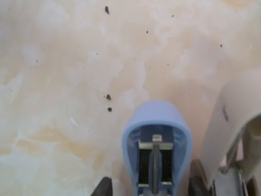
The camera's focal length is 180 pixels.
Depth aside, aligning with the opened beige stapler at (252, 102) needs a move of 0.032 m to the right and 0.058 m up.
